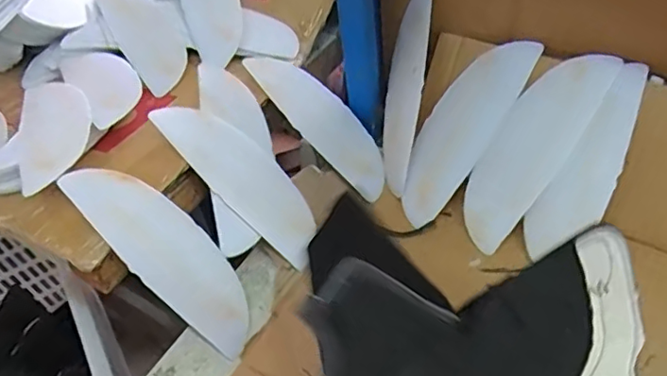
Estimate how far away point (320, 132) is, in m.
0.609
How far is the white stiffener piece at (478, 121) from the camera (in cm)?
55.1
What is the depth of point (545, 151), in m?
0.517
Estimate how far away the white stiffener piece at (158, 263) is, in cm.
49.1
